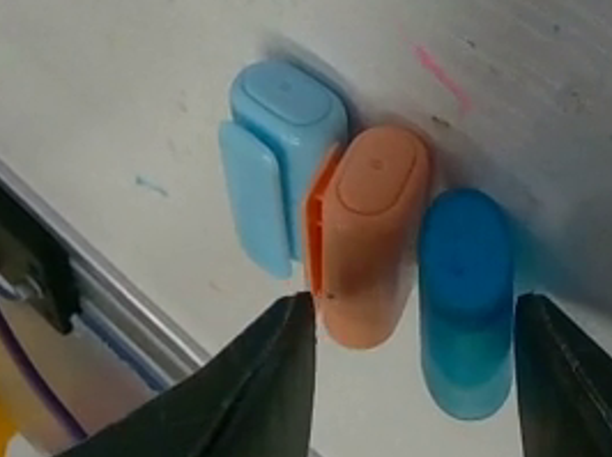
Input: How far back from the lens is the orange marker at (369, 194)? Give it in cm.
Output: 14.6 cm.
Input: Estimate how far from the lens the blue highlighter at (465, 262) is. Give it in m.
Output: 0.145 m.
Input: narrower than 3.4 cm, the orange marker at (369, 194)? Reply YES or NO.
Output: YES.
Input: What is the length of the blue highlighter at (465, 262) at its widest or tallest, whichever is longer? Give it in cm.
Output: 4.1 cm.
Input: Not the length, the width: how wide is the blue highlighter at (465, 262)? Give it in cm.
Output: 1.5 cm.
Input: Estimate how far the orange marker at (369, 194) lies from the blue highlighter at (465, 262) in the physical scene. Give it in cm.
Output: 1.9 cm.
